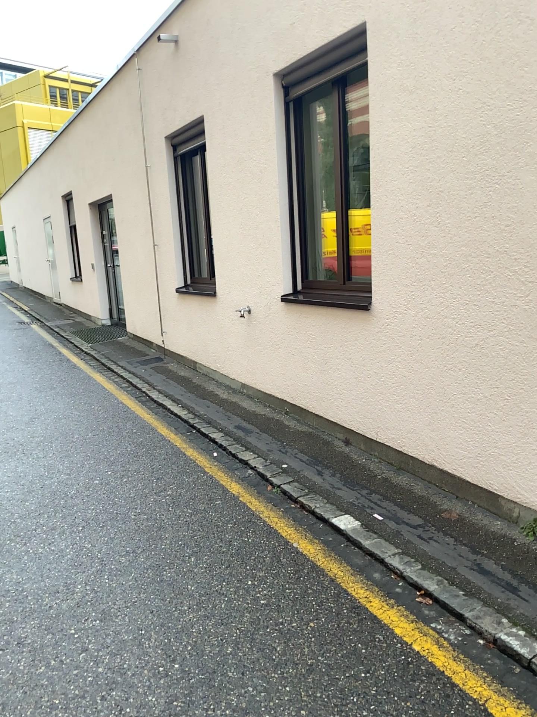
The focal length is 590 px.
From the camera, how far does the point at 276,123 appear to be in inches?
182

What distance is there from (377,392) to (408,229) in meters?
1.11

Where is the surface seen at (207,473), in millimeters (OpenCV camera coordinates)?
(-409, 831, 4031)

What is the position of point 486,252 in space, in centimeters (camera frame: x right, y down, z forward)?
(110, -50, 299)

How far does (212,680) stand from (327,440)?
2.48 m

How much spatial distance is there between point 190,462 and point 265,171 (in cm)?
234

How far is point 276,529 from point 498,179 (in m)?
2.12

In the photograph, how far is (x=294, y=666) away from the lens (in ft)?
7.23

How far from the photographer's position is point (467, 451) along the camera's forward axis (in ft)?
11.0

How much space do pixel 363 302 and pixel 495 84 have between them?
1.62 meters

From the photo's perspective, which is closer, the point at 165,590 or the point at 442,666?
the point at 442,666

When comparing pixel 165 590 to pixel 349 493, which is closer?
pixel 165 590

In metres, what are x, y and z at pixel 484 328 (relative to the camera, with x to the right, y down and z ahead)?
(1.12, -0.12, 3.07)

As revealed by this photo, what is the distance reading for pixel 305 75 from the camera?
4.30m

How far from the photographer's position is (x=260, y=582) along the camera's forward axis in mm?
2736

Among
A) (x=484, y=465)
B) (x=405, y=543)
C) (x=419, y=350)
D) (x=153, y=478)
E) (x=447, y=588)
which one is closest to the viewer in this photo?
(x=447, y=588)

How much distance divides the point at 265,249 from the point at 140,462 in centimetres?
199

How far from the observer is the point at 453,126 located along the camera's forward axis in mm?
3078

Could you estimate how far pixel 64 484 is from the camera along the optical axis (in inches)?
151

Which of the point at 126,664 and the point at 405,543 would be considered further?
the point at 405,543

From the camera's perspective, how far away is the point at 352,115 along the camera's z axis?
4270 millimetres

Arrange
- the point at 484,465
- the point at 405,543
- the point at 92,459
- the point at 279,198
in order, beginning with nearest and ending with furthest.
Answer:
1. the point at 405,543
2. the point at 484,465
3. the point at 92,459
4. the point at 279,198

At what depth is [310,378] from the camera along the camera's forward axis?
4688 mm
